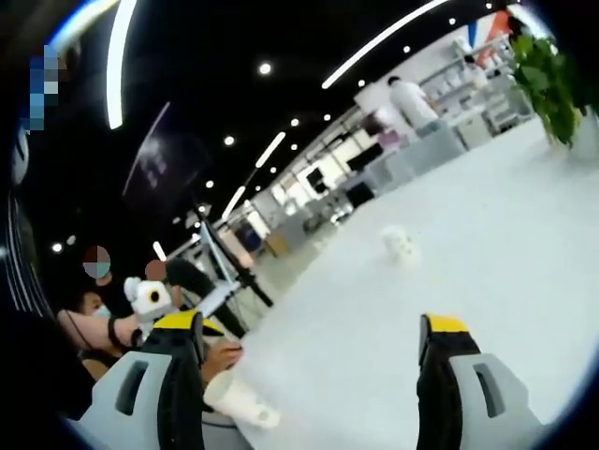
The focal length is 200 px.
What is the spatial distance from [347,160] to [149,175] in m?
5.12

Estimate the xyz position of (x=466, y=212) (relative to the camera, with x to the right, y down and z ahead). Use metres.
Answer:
(0.383, -0.040, 0.375)

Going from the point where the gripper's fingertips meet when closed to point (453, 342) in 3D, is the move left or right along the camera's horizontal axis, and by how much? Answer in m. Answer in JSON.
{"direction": "right", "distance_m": 0.057}

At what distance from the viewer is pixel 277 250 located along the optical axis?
5402 millimetres

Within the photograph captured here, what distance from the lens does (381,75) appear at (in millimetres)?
3570

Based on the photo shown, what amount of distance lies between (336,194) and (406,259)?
201.64 inches

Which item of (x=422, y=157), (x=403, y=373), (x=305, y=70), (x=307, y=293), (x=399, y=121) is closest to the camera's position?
(x=403, y=373)

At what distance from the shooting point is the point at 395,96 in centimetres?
180.0

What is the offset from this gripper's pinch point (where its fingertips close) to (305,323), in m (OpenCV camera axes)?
(-0.022, 0.178, 0.321)

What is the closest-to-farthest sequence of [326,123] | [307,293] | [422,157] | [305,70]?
1. [307,293]
2. [422,157]
3. [305,70]
4. [326,123]

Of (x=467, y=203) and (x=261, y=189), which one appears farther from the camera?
(x=261, y=189)

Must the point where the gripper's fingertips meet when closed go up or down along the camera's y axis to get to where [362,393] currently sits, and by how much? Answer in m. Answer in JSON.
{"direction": "down", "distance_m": 0.162}

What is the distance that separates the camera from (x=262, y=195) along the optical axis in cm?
526.4

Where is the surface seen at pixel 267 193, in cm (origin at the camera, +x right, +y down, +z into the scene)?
(-116.1, -95.1, 528.4)

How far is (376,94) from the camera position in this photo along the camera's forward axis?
3888mm

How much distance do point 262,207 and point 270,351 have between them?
5.09 m

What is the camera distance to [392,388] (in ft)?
0.56

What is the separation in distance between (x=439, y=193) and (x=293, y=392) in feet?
2.33

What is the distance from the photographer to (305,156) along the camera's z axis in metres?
5.38

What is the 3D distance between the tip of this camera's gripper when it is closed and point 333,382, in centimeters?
20.9

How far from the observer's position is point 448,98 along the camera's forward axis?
9.379 ft

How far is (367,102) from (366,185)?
223.2 centimetres

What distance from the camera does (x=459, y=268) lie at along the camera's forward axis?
0.27 meters

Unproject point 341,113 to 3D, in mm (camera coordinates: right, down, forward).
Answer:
(886, -3245, 4925)

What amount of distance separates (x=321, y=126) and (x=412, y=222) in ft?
17.77

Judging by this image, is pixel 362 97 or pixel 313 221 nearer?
pixel 362 97
